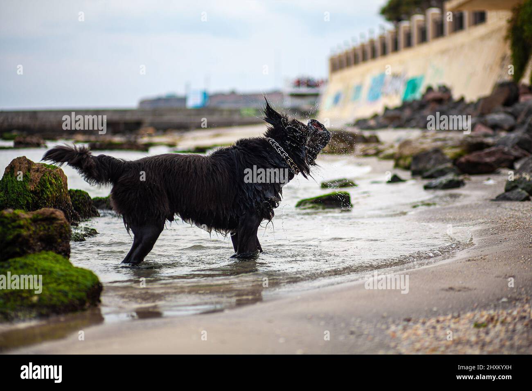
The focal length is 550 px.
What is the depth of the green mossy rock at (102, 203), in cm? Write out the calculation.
Opposite edges: (92, 202), (111, 202)
True size ≈ 31.0 cm
Size in pixels = 111 − 92 = 19 px
Depth = focal length × true size ÷ size in pixels = 550 × 31.0 ÷ 19 = 897.4 cm
